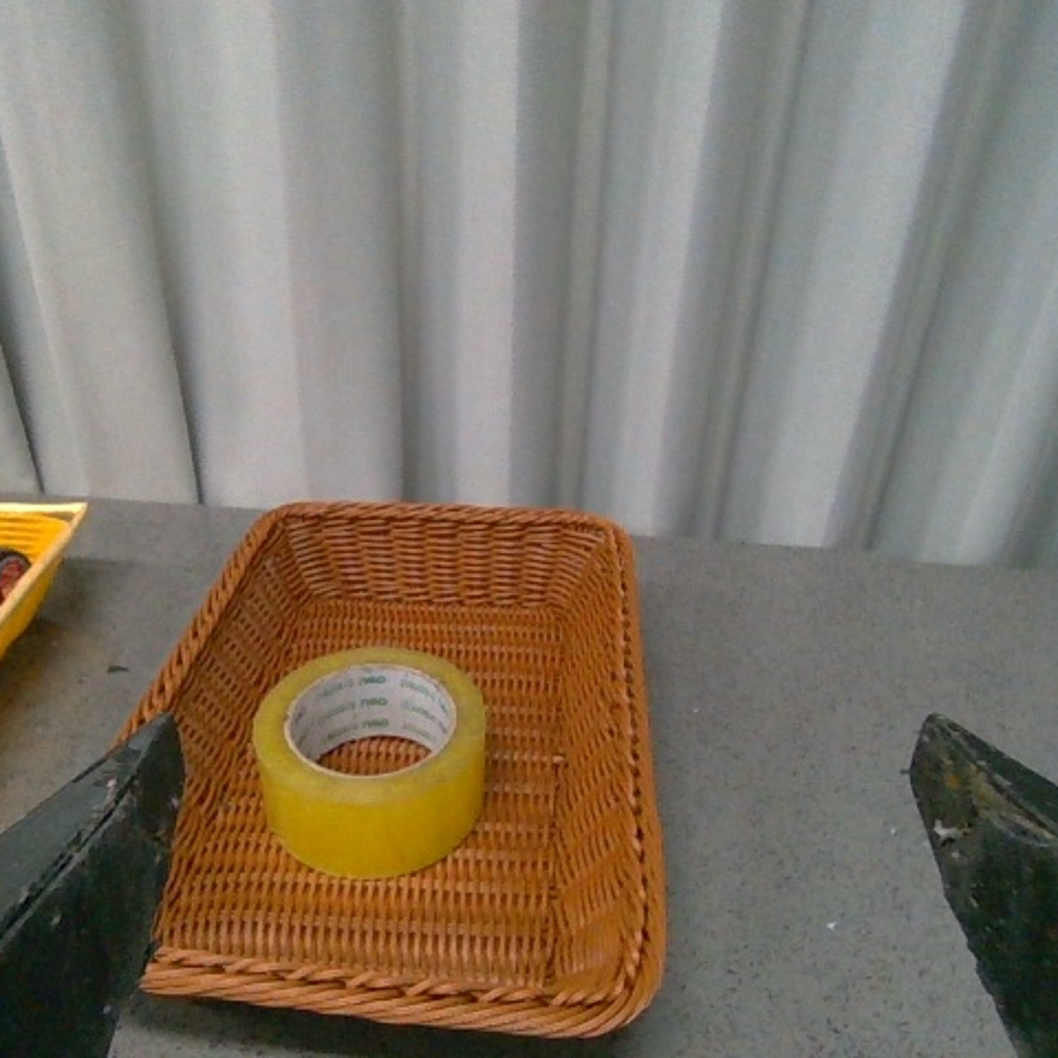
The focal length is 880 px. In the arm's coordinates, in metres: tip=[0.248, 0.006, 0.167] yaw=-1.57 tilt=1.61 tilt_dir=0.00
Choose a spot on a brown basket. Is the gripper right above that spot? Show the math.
Brown basket: at (532, 935)
Going straight down, the gripper lands: below the picture
Offset right in the picture: about 0.017 m
Offset up in the picture: about 0.176 m
Picture right, in the arm's axes = (cos(yaw), sin(yaw)) = (cos(-1.57), sin(-1.57)) = (0.001, -1.000)
Picture up, in the arm's axes = (-sin(yaw), cos(yaw)) = (1.000, 0.001)
Move = offset right * picture right + offset up * picture up = 0.017 * (0.001, -1.000) + 0.176 * (1.000, 0.001) = (0.176, -0.017) m
Target = tip + move = (0.248, 0.006) + (0.176, -0.017) = (0.424, -0.011) m
Distance to move = sqrt(0.176^2 + (-0.017)^2) = 0.177 m
Lined up (within 0.02 m)? 0.177 >= 0.02, so no
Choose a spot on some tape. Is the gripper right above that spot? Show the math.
Tape: at (391, 825)
Going straight down, the gripper lands: below the picture
Offset right in the picture: about -0.043 m
Offset up in the picture: about 0.203 m
Picture right, in the arm's axes = (cos(yaw), sin(yaw)) = (cos(-1.57), sin(-1.57)) = (0.001, -1.000)
Picture up, in the arm's axes = (-sin(yaw), cos(yaw)) = (1.000, 0.001)
Move = offset right * picture right + offset up * picture up = -0.043 * (0.001, -1.000) + 0.203 * (1.000, 0.001) = (0.203, 0.043) m
Target = tip + move = (0.248, 0.006) + (0.203, 0.043) = (0.451, 0.049) m
Distance to move = sqrt(0.203^2 + 0.043^2) = 0.208 m
Lined up (within 0.02 m)? 0.208 >= 0.02, so no
